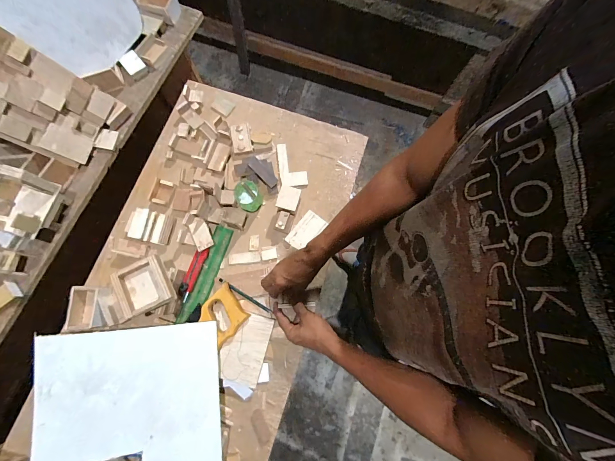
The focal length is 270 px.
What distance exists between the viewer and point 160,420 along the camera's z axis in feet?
1.77

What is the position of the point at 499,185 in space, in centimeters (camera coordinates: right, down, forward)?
(16.1, -3.8, 23.0)

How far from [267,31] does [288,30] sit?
6.98 inches

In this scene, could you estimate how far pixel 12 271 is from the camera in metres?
0.59

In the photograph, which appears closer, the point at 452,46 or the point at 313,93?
the point at 452,46

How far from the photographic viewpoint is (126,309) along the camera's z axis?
1.724 feet

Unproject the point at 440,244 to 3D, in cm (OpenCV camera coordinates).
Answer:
(15.2, 1.6, 31.2)

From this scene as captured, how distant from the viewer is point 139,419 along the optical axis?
0.53m

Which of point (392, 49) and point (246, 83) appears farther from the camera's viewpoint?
point (246, 83)

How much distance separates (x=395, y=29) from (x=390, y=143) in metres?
0.55

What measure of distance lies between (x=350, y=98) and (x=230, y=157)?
1.28m

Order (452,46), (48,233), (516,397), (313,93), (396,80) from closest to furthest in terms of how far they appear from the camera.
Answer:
(516,397), (48,233), (452,46), (396,80), (313,93)

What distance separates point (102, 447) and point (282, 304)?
41.5 centimetres

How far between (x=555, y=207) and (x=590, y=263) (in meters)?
0.04

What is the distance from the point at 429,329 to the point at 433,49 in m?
1.38

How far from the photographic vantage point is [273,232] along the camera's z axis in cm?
67.5

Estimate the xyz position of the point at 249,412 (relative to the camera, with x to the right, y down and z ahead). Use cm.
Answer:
(-12.4, 38.8, 58.3)

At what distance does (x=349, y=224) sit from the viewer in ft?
1.58

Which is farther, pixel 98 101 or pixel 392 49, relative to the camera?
pixel 392 49

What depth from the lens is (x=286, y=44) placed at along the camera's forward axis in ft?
5.03

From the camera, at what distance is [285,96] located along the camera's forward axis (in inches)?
66.30

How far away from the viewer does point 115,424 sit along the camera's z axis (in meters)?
0.52

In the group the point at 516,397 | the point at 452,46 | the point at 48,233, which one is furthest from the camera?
the point at 452,46
